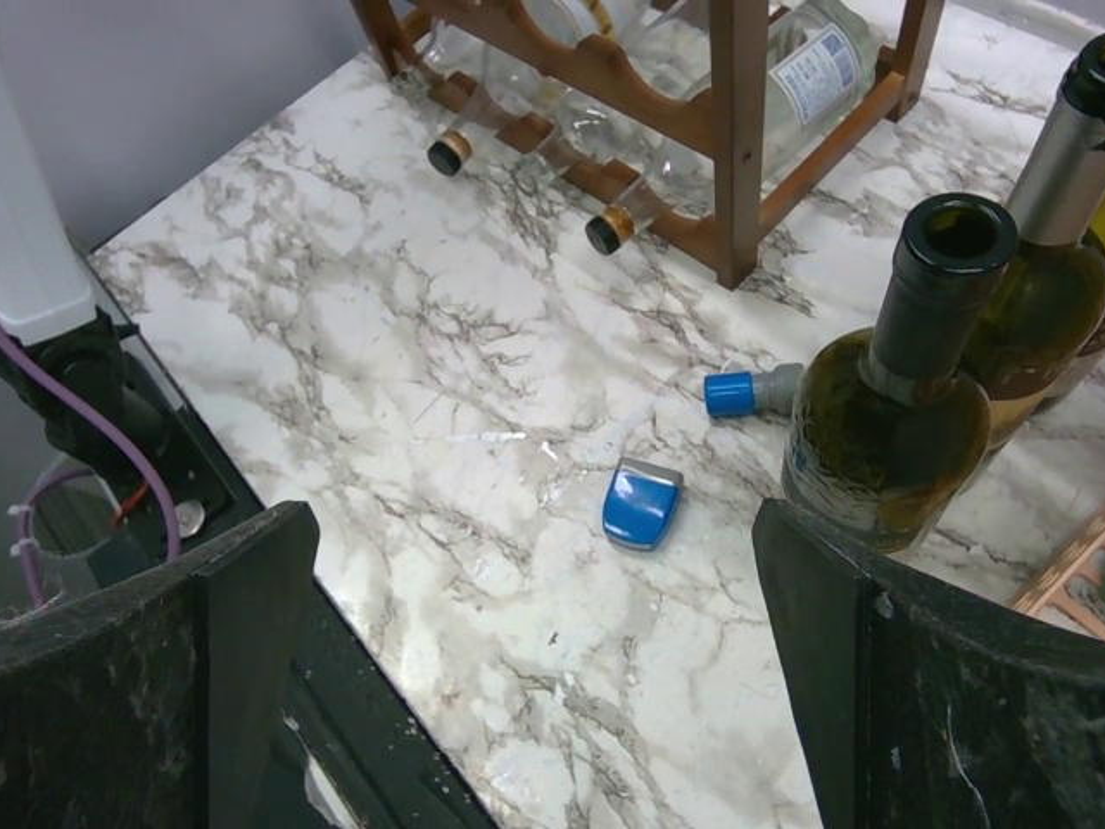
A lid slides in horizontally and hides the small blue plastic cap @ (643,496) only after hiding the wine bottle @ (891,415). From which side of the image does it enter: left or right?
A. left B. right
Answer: B.
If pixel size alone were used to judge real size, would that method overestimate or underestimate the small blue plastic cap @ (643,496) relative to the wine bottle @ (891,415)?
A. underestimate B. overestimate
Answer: A.
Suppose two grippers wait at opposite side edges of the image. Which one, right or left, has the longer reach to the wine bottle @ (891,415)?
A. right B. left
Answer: B.
